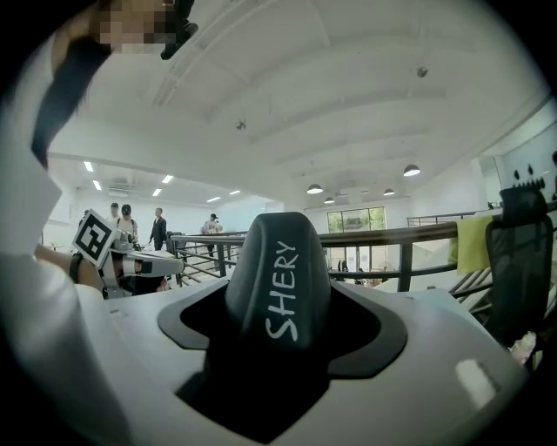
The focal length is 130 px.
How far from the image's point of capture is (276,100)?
226.0cm

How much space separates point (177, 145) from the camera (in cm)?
219.9

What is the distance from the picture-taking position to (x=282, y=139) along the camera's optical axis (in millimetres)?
3535

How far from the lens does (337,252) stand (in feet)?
22.043

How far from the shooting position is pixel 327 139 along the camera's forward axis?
345.3cm

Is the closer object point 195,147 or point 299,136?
point 195,147

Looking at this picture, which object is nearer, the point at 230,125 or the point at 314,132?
the point at 230,125

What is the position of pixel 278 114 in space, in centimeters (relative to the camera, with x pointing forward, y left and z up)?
(263.2, 1.0, 242.0)

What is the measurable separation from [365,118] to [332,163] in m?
2.081

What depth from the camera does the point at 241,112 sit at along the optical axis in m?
2.341

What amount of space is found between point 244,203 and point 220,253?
536.9 cm

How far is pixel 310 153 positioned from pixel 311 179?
170.2cm

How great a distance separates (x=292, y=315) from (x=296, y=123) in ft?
12.402

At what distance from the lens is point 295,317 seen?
61 mm

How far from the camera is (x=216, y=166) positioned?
10.171 feet

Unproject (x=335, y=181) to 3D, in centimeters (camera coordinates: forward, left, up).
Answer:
(560.6, -259.5, 163.2)
